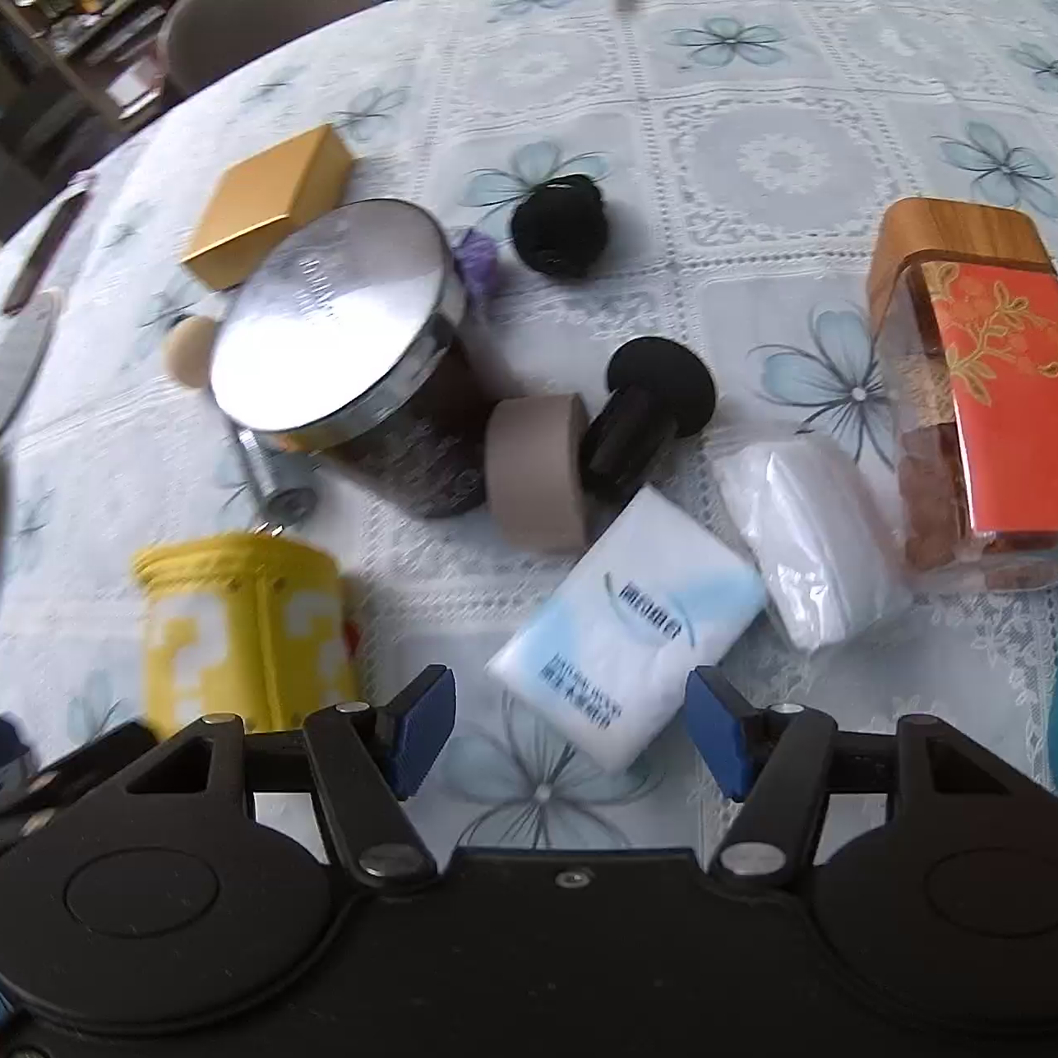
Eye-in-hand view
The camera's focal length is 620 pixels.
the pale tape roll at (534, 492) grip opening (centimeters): 2.7
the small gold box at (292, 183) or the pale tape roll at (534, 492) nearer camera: pale tape roll
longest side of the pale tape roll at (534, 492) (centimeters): 4.6
